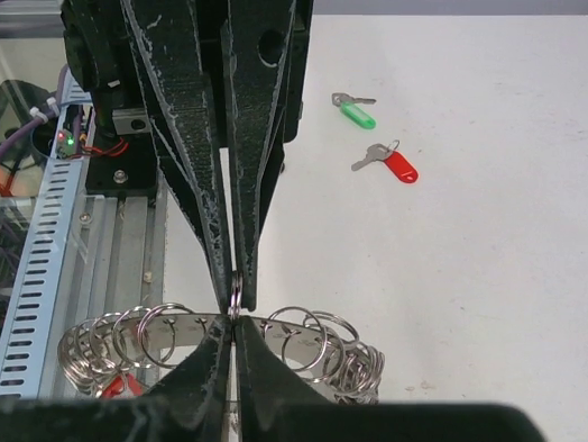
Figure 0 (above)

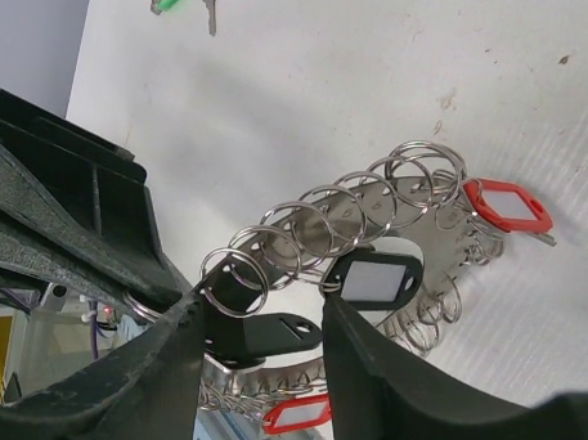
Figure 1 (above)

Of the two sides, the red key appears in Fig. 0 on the right.
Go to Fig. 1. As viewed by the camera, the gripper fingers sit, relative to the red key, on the left.
